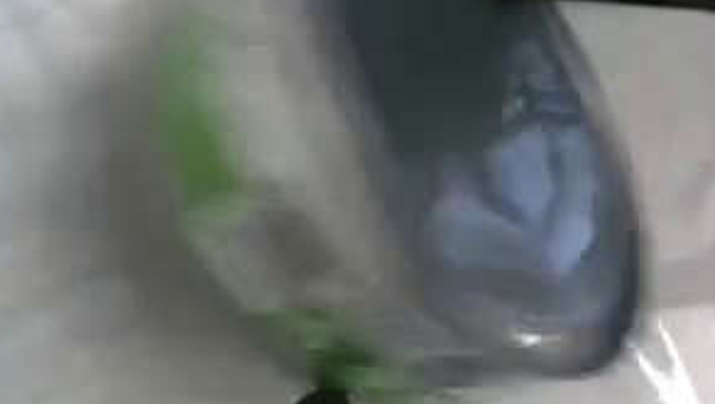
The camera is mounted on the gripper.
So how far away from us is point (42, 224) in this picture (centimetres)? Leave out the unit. 12.1
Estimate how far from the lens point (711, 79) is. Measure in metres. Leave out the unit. 0.257
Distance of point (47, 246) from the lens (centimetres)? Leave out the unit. 12.1
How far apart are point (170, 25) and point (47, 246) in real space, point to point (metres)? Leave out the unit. 0.043
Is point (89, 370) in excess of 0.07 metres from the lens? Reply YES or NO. YES
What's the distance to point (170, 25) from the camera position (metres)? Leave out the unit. 0.141
